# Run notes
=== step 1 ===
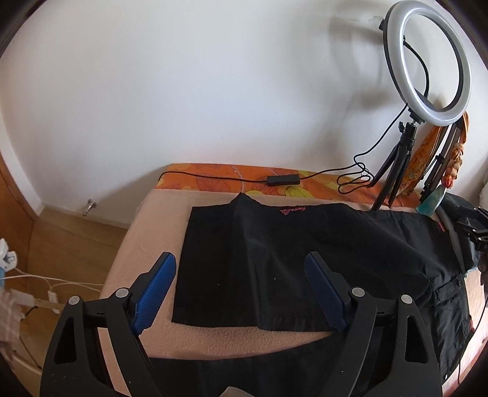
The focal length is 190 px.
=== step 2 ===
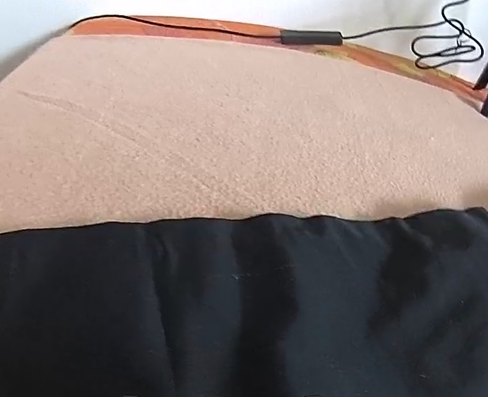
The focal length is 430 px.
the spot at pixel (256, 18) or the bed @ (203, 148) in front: The bed @ (203, 148)
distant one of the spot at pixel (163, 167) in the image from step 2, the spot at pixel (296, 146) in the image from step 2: The spot at pixel (296, 146) in the image from step 2
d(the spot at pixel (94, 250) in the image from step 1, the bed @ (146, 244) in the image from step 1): 60.6 cm
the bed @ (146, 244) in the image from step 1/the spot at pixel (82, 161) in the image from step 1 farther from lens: The spot at pixel (82, 161) in the image from step 1
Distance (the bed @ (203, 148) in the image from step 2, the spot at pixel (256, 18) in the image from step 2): 31.7 cm
